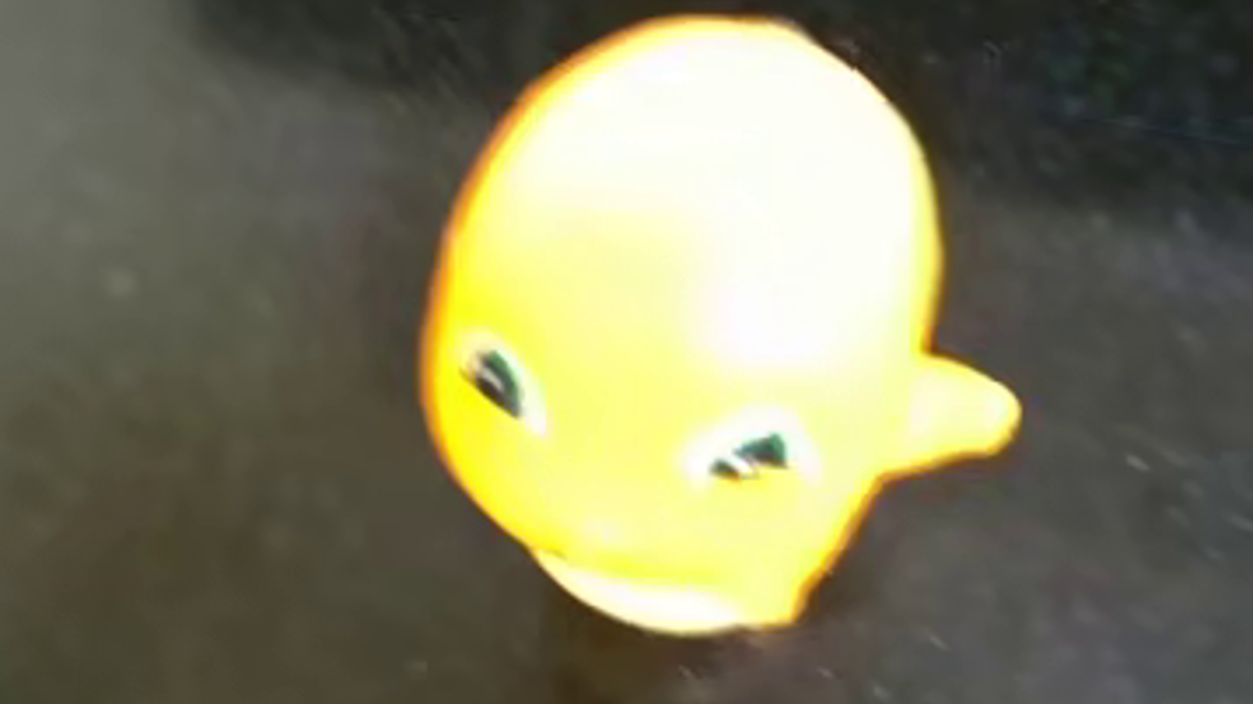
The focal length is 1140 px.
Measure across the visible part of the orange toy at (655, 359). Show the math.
Physical size ~ 6.6 cm
Endpoints: (481, 502), (917, 145)
Apparent size = sqrt((917 - 481)**2 + (502 - 145)**2) = 564 px
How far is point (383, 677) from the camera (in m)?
0.246
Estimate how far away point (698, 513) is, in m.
0.125
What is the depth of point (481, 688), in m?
0.243
